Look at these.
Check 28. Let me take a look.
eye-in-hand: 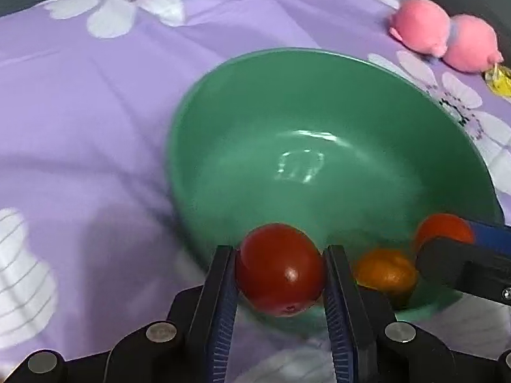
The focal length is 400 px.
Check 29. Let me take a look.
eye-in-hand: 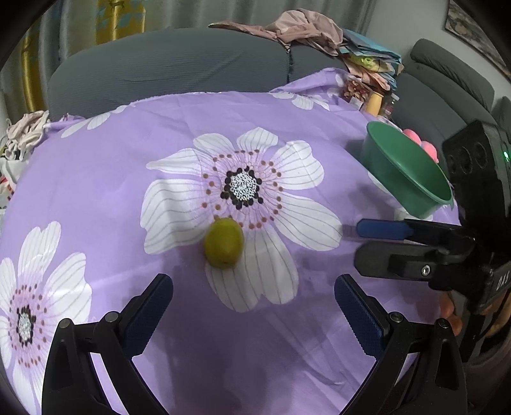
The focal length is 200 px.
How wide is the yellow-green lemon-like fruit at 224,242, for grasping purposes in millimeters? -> about 33 mm
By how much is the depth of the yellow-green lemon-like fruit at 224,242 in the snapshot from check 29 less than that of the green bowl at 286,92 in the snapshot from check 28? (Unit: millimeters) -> 151 mm
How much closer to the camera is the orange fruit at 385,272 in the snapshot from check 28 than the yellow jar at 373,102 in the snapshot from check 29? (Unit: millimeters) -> 391 mm
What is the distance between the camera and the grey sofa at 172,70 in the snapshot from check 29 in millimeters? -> about 380 mm
